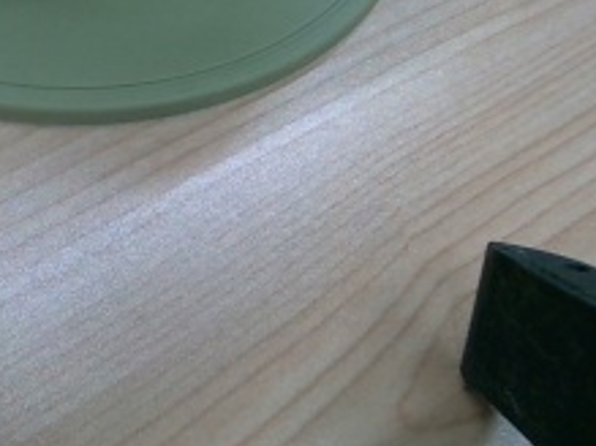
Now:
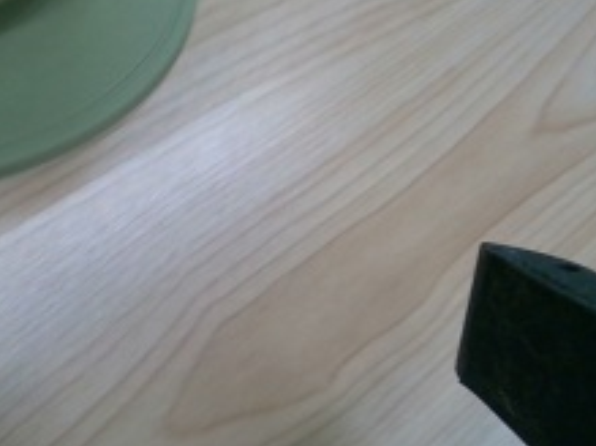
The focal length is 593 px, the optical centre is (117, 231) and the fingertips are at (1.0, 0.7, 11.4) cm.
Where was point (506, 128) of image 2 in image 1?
out of view
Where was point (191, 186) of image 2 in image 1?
[414, 134]
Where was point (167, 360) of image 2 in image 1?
[395, 337]
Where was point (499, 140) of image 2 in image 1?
out of view
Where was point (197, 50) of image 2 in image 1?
out of view
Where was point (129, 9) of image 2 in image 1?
out of view
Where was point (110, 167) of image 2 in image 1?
[315, 107]
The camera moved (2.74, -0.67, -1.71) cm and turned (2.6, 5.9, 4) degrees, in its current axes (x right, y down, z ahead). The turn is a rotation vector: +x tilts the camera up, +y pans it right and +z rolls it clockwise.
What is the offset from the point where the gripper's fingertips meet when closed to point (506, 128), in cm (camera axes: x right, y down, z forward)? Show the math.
In image 1: out of view, so can't triangulate
Depth ≈ 15.5 cm
Right of the camera = (x − centre x) × depth / focal length = (506 − 117) × 15.5 / 593 = 10.2 cm
Down from the camera = (y − centre y) × depth / focal length = (128 − 231) × 15.5 / 593 = -2.7 cm
Offset = (right, down, depth) − fingertips = (10.2, -2.7, 15.5) − (1.0, 0.7, 11.4) = (9.2, -3.4, 4.1) cm
Between the fingers? no
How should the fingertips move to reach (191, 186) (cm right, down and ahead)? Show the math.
In image 1: (414, 134)
Lens distortion: small
Corrected for the turn = (414, 134) rotated by (-2.6, -5.9, -4) degrees = (333, 148)
Parallax in x = 333 − 191 = 142 px
Pixels from centre = 333 − 117 = 216 px
Depth = (focal length × move right − pixels from centre × move ahead) / parallax = (593 × 2.74 − 216 × (-1.71)) / 142 = (1624.82 − (-369.36)) / 142 = 1994.18 / 142 = 14.0 cm
Right of the camera = (x − centre x) × depth / focal length = (191 − 117) × 14.0 / 593 = 1.7 cm
Down from the camera = (y − centre y) × depth / focal length = (186 − 231) × 14.0 / 593 = -1.1 cm
Offset = (right, down, depth) − fingertips = (1.7, -1.1, 14.0) − (1.0, 0.7, 11.4) = (0.7, -1.8, 2.6) cm
Between the fingers? no
